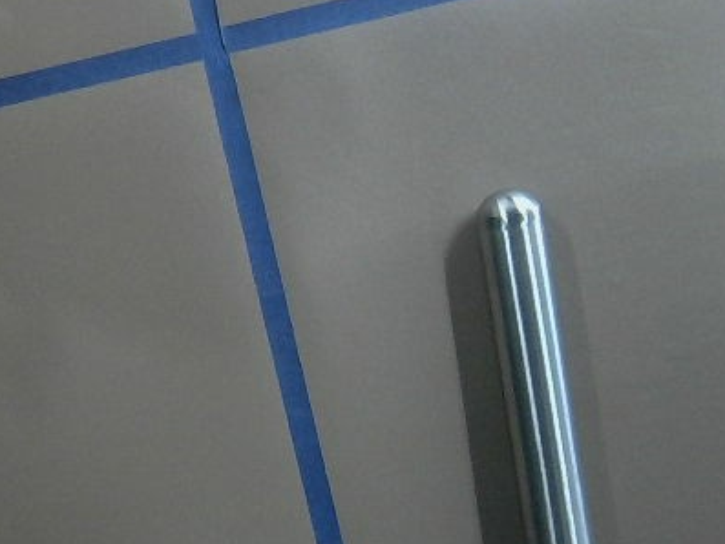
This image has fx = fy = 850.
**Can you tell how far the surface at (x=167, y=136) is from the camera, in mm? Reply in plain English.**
The camera is separated from the surface at (x=167, y=136) by 307mm.

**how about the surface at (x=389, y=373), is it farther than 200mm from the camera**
yes

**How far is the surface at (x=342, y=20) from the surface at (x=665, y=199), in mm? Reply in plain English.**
Going straight from the surface at (x=342, y=20) to the surface at (x=665, y=199) covers 137mm.

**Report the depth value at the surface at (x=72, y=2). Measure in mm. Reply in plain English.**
In camera coordinates, the surface at (x=72, y=2) has a depth of 300mm.

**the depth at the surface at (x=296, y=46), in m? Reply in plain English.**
The surface at (x=296, y=46) has a depth from the camera of 0.310m.

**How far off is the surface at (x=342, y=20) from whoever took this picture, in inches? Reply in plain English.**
From where the picture was taken, the surface at (x=342, y=20) is about 12.2in away.

